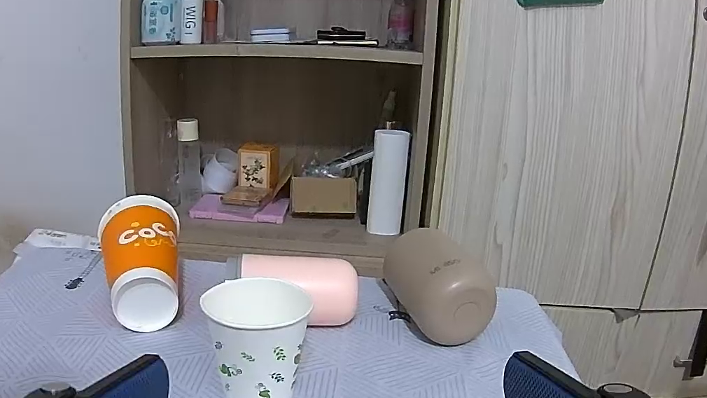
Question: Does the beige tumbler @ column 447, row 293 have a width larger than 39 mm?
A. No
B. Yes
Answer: B

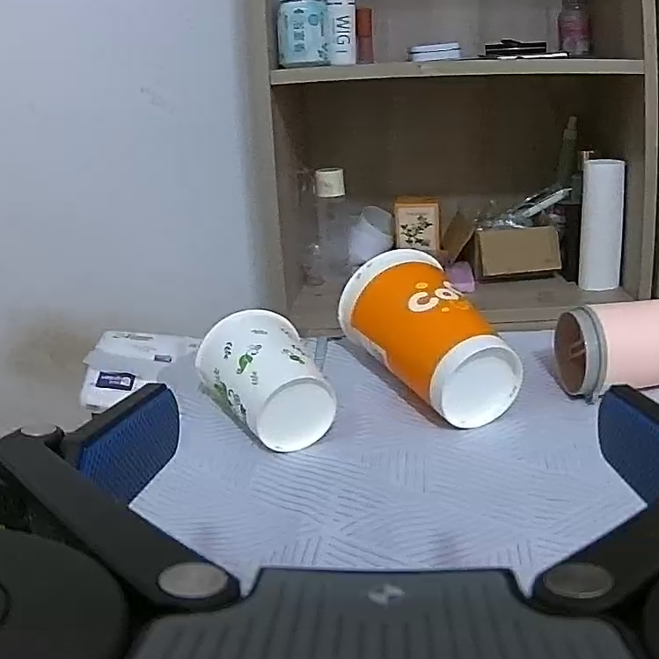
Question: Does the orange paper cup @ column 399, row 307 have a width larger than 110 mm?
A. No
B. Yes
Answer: A

